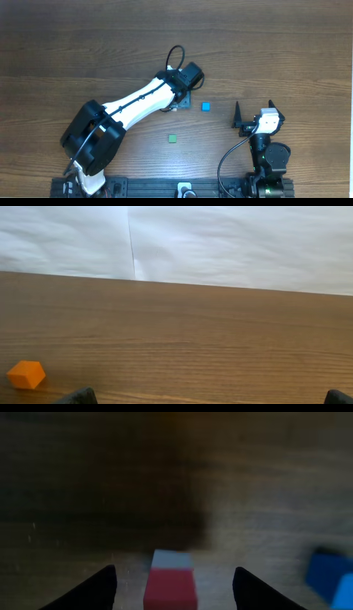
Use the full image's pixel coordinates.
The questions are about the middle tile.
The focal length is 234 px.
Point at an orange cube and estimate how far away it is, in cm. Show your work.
Position in the image: (25, 374)
Endpoints: (25, 360), (25, 388)
Span in the image = 388 − 360 = 28 px
Physical span ≈ 3.7 cm
Depth = focal length × physical span ÷ span in the image = 234 × 3.7 ÷ 28 = 30.9 cm
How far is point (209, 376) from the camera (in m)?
0.351
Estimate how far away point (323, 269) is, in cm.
60.1
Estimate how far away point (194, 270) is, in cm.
62.3
